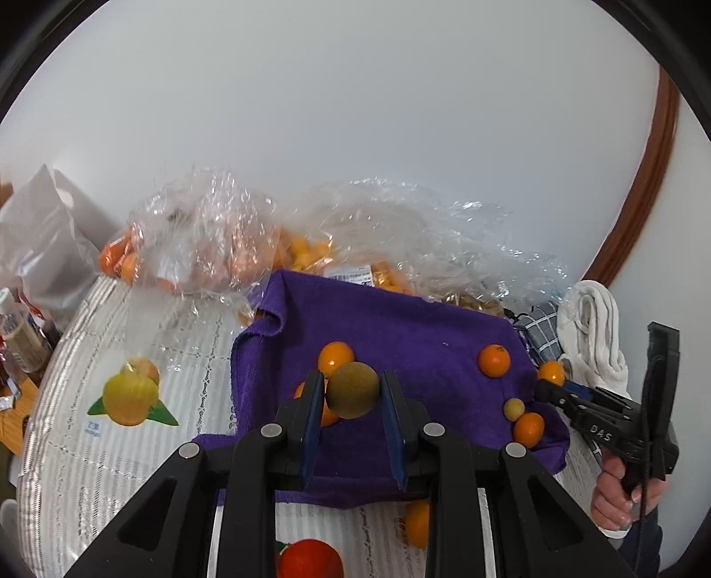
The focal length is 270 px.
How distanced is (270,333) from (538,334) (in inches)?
15.25

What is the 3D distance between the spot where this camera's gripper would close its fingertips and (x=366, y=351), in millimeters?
146

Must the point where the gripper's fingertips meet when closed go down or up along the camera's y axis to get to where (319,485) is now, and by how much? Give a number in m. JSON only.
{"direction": "down", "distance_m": 0.074}

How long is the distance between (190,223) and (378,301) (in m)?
0.221

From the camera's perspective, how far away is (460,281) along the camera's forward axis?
343 mm

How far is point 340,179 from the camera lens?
0.333 m

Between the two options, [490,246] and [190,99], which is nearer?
[190,99]

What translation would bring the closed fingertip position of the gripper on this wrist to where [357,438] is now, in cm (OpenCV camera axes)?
(0.5, 7.0, 7.3)

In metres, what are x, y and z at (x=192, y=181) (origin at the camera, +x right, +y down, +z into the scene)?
(-0.169, -0.135, 0.233)

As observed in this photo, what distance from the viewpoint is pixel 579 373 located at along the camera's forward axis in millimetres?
295

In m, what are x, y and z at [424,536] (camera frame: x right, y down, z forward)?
(0.051, 0.159, 0.136)

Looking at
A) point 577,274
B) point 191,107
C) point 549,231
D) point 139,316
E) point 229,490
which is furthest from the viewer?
point 577,274

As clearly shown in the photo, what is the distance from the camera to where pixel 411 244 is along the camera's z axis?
342mm

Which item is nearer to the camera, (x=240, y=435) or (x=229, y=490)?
(x=229, y=490)

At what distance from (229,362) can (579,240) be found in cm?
69.4

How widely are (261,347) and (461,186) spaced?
35.6 centimetres

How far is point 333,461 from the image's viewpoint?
0.183m

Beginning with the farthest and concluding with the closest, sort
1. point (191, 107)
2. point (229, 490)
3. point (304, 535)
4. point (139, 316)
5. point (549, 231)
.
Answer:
point (549, 231)
point (191, 107)
point (139, 316)
point (304, 535)
point (229, 490)

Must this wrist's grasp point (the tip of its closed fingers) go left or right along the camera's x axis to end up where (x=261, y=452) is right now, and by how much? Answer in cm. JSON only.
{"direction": "left", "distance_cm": 2.5}

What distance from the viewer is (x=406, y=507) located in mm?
171

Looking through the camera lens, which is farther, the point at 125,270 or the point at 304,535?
the point at 125,270

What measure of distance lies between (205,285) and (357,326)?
167mm

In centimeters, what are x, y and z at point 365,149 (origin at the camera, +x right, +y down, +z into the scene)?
(1.9, -20.8, 31.4)

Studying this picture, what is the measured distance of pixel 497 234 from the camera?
33.1 centimetres

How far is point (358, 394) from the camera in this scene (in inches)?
4.36

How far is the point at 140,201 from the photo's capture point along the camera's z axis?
0.992 feet

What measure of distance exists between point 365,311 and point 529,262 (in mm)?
302
